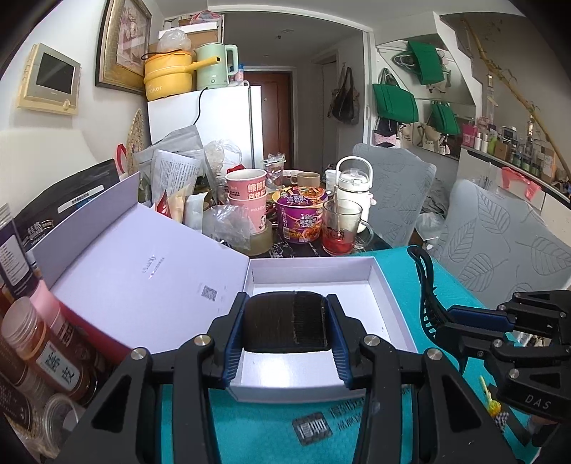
Less than 25 in from the camera: is that where the open white box near (389, 303) is? -> yes
What's the depth to the purple noodle bowl near (301, 217)? -> 19.1 in
Depth estimate for pixel (286, 67), please. -> 111.7 in
Distance of the teal mat near (257, 428) from the lens? -> 7.2 in
Please verify whether the lens is less than 45 in from the white kettle near (353, 185). -> yes
Out of pixel (317, 264) and the dark ribbed block near (285, 321), which one is the farther away? -> pixel (317, 264)
